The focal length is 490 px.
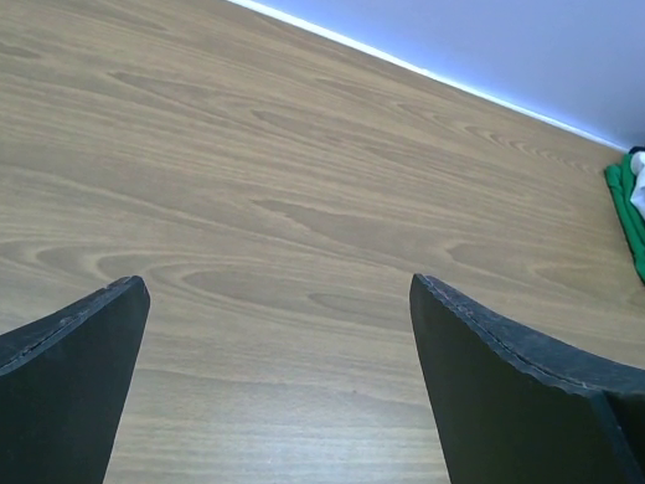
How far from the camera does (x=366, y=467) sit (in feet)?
1.080

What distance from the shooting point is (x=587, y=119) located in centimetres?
66.7

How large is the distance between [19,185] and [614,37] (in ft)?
2.009

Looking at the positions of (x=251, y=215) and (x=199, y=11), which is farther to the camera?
(x=199, y=11)

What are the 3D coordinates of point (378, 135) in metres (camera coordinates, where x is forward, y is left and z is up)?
(0.487, -0.056, 0.106)

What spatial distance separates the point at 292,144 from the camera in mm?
430

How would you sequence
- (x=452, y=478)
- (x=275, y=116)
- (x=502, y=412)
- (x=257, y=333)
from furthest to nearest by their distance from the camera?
1. (x=275, y=116)
2. (x=257, y=333)
3. (x=452, y=478)
4. (x=502, y=412)

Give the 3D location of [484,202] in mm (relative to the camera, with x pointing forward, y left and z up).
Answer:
(510, -167, 41)

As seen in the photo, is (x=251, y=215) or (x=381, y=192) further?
(x=381, y=192)

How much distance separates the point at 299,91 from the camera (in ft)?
1.528

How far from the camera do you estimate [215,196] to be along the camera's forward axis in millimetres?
371

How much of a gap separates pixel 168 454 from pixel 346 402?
0.412 ft

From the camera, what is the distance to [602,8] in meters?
0.518

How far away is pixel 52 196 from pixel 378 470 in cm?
28.7

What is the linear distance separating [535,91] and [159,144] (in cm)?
48.2

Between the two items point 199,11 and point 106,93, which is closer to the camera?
point 106,93

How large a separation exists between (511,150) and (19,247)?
1.684 feet

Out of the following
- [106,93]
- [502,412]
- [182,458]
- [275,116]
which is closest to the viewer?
[502,412]

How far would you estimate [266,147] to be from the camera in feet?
1.364

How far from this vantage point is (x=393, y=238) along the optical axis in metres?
0.432

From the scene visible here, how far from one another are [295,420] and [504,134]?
0.430 m

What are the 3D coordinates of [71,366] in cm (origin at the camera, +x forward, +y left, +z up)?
(9.9, 5.3, -2.6)

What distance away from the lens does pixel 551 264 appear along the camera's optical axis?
512mm
